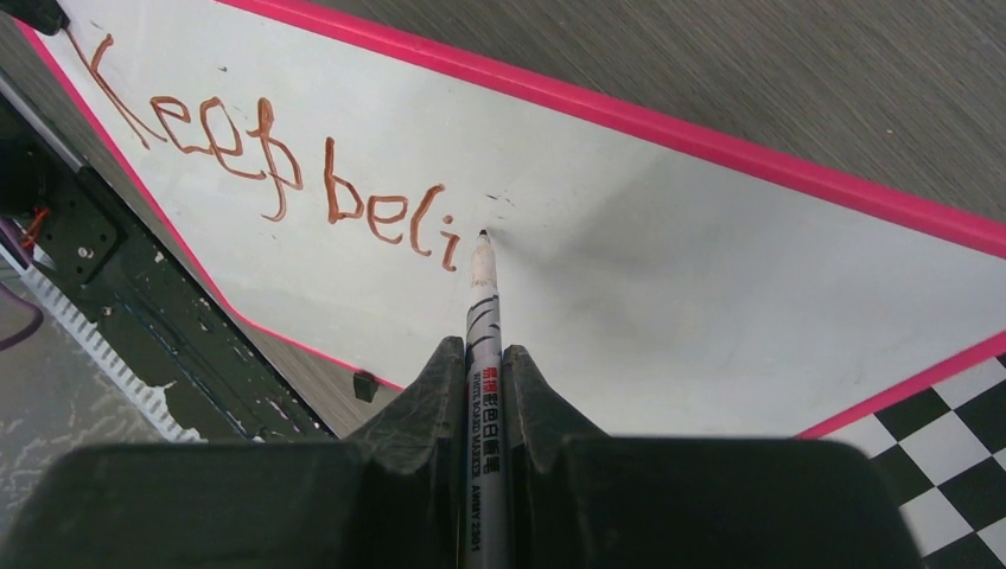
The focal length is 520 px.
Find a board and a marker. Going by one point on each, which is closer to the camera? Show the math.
Board: at (738, 287), depth ~ 16.3 cm
Marker: at (486, 500), depth ~ 9.2 cm
Compare the depths: 9.2 < 16.3
Answer: marker
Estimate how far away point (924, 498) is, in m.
0.32
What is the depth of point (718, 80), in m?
0.33
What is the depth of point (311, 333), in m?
0.35
